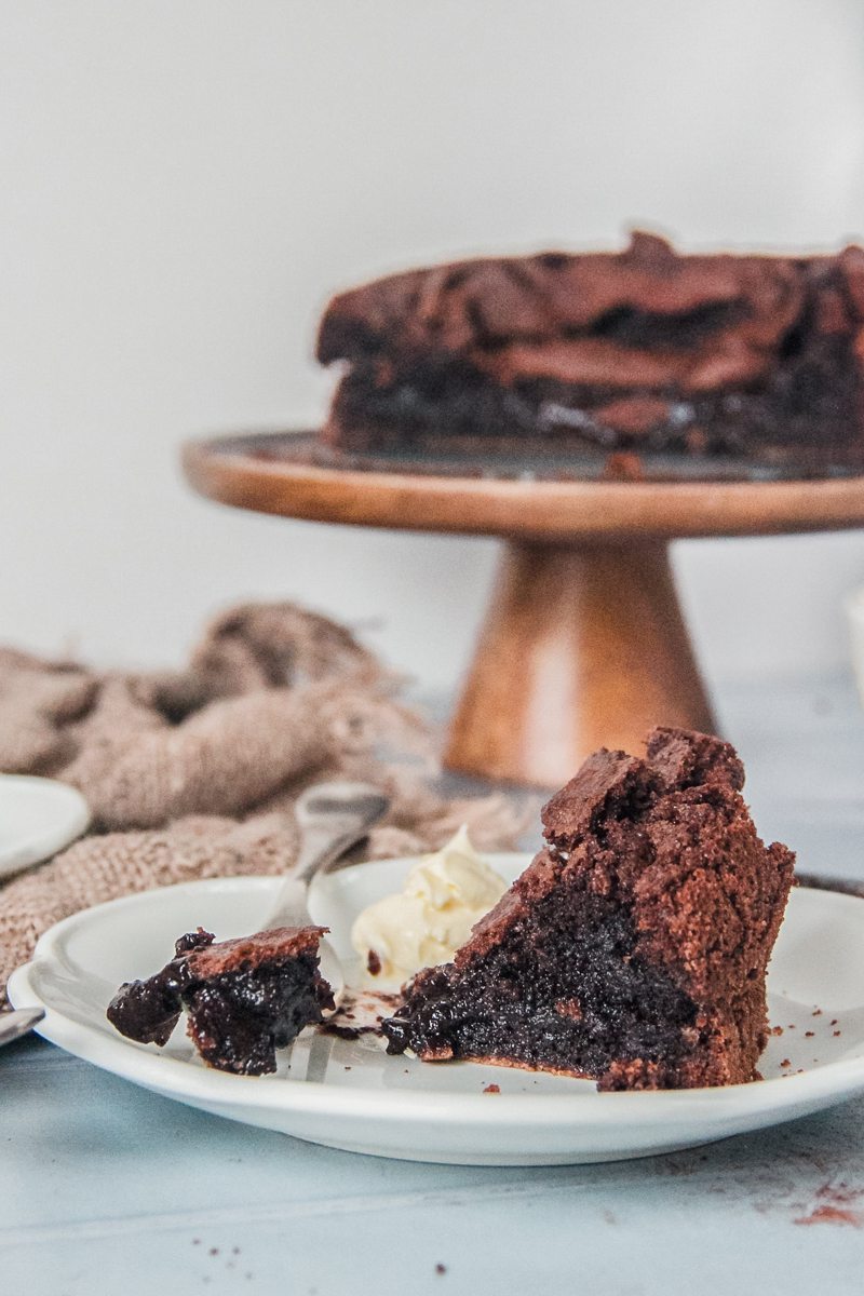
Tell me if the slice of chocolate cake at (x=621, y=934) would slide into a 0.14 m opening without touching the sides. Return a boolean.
true
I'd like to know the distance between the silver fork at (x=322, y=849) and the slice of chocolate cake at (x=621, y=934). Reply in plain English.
Just about 0.124 m.
